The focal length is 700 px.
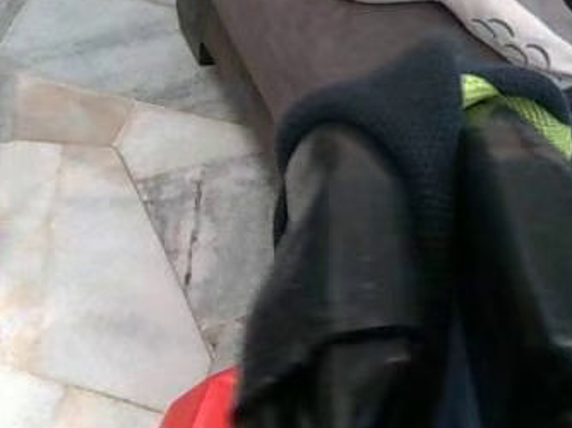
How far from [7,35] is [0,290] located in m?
0.53

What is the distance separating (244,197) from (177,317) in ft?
0.82

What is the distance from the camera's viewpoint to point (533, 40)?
733 millimetres

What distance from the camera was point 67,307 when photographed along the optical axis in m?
0.99

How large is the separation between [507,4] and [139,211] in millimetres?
642

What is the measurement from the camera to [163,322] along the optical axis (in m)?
1.01

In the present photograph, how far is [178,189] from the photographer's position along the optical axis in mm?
1156

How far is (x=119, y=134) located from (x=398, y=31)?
0.57 meters

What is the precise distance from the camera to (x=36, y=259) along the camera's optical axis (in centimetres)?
102.7

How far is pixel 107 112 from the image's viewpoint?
1224mm

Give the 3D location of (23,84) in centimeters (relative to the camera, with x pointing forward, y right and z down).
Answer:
(122.3, -44.3, -22.0)

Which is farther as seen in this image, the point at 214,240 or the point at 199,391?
the point at 214,240

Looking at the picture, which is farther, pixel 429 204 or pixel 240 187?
pixel 240 187

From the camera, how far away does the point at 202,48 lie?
4.298 ft

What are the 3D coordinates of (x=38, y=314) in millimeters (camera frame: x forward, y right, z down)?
(978, -331, 134)

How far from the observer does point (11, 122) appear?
1168mm

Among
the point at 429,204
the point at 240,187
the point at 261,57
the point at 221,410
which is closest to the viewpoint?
the point at 429,204

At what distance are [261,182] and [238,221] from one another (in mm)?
95

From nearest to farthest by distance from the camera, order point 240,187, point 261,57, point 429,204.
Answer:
point 429,204, point 261,57, point 240,187

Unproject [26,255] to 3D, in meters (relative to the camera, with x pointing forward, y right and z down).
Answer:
(1.026, -0.364, 0.058)

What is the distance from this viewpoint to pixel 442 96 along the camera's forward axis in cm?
7.9

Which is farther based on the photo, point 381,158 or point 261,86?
point 261,86

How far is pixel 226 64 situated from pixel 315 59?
35.0 cm
